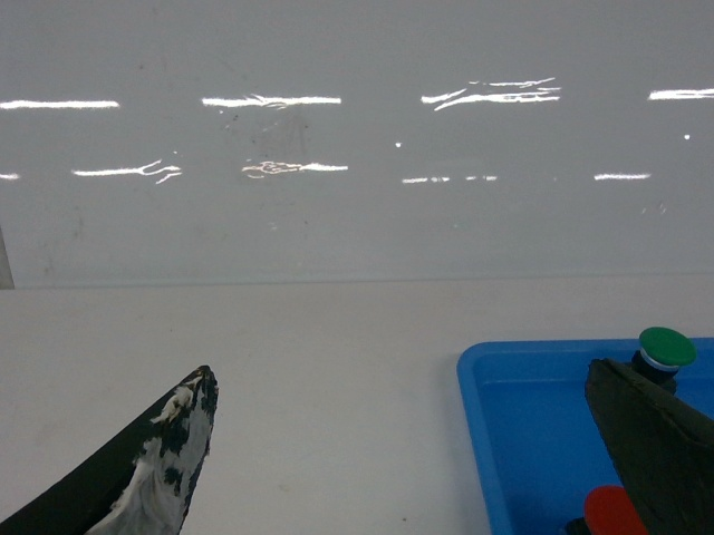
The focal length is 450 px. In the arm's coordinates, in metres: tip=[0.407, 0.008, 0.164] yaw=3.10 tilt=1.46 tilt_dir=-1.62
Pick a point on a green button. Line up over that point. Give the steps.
Green button: at (667, 346)
Going straight down, the gripper lands: below the image
Gap right in the image ≈ 0.224 m
Gap up in the image ≈ 0.175 m
Image right, in the arm's axes = (cos(yaw), sin(yaw)) = (cos(3.10), sin(3.10)) = (-0.999, 0.042)
Image up, in the arm's axes = (-sin(yaw), cos(yaw)) = (-0.042, -0.999)
Move = gap right × image right + gap up × image up = 0.224 × (-0.999, 0.042) + 0.175 × (-0.042, -0.999) = (-0.231, -0.165) m
Goal = tip + move = (0.407, 0.008) + (-0.231, -0.165) = (0.176, -0.157) m
Distance to move = √((-0.231)² + (-0.165)²) = 0.284 m
Lined up before moving (within 0.02 m)? 0.284 ≥ 0.02, so no
